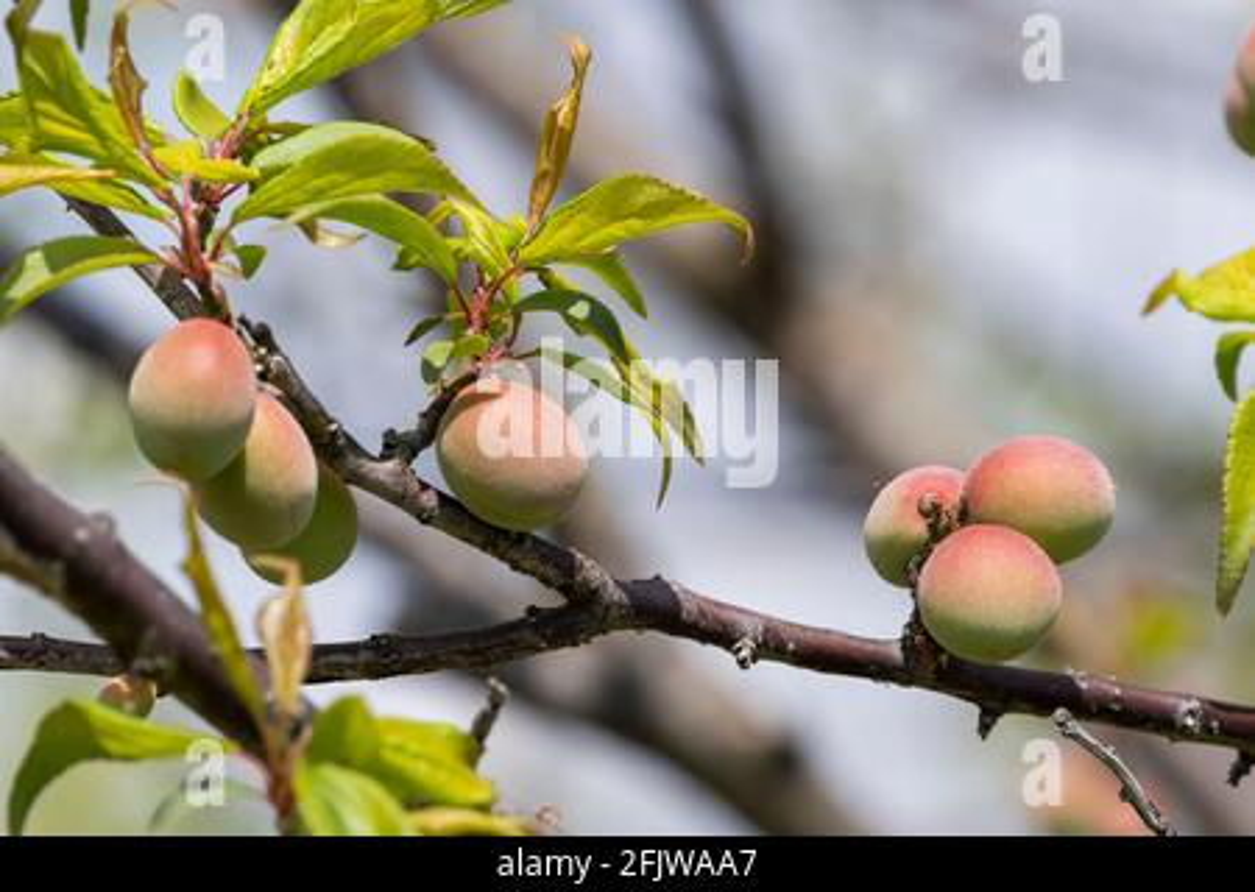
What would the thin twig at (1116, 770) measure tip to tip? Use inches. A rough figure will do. 1 in
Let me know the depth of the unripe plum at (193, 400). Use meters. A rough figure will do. 0.49 m
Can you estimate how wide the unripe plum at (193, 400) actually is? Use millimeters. 18 mm
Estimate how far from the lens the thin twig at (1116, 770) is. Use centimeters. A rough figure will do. 56 cm
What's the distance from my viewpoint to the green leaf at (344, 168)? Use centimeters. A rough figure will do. 51 cm
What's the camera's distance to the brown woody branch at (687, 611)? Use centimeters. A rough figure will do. 56 cm
